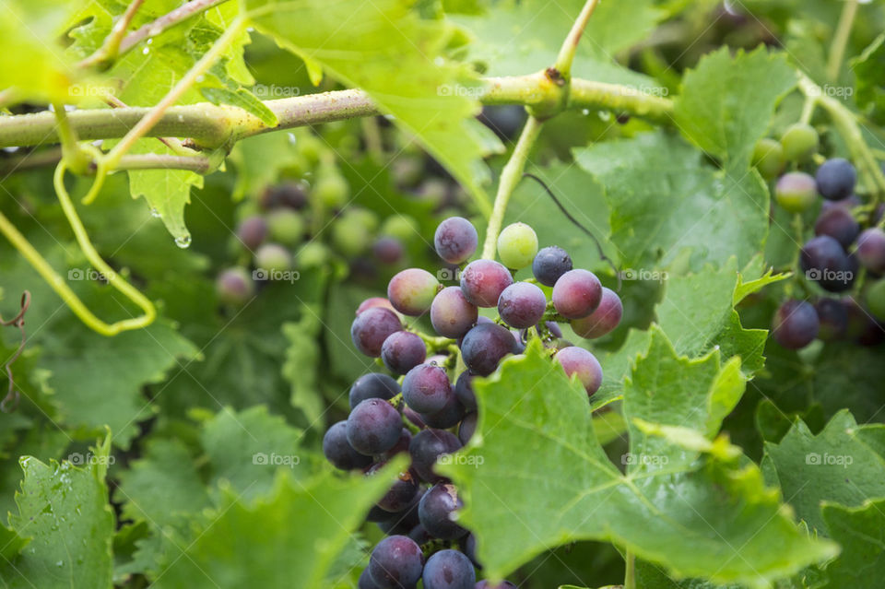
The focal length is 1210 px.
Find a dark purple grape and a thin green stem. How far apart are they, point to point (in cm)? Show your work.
Dark purple grape: at (441, 512), depth: about 32.8 cm
Thin green stem: at (93, 261), depth: about 30.7 cm
Difference in the image plane: about 11.1 cm
Depth difference = 32.8 - 30.7 = 2.1 cm
Straight-line distance = sqrt(difference in the image plane^2 + depth difference^2) = sqrt(11.1^2 + 2.1^2) = 11.3 cm
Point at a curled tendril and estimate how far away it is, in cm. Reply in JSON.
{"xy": [577, 225], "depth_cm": 41.0}
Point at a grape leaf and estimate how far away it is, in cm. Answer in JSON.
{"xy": [676, 203], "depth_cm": 44.3}
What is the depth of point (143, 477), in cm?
44.9
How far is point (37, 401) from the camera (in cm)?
41.8
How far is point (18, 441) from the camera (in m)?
0.416
